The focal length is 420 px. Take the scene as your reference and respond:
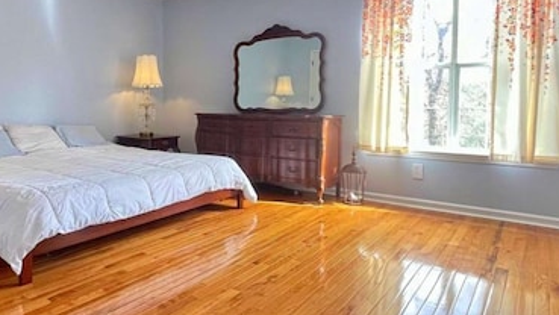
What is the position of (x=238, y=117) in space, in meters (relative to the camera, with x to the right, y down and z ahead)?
(-0.48, -0.46, 4.62)

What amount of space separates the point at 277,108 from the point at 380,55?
1.31 m

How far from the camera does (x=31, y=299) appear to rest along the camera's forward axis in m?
2.04

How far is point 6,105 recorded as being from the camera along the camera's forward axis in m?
3.92

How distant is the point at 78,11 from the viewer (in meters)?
4.48

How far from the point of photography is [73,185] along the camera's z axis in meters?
2.51

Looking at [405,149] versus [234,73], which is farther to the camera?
[234,73]

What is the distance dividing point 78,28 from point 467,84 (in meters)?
4.15

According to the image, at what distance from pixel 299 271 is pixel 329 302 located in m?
0.38

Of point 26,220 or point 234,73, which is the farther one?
point 234,73

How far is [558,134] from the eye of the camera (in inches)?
140

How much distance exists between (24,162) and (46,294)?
159 cm

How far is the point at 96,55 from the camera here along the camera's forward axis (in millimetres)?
4769

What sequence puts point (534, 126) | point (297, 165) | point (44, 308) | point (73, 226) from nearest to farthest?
point (44, 308), point (73, 226), point (534, 126), point (297, 165)

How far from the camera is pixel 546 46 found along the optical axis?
139 inches

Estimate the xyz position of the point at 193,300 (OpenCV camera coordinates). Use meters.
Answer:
(-0.45, 0.72, 2.15)

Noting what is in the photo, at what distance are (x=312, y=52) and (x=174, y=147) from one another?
2.16m

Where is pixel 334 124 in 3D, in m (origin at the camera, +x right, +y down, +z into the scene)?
(0.53, -0.35, 4.40)

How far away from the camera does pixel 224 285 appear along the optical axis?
234 centimetres

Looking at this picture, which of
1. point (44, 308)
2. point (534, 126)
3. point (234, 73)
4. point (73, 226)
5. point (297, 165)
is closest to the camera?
point (44, 308)

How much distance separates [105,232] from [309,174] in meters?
2.15

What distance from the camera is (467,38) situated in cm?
399

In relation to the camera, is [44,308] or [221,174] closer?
[44,308]
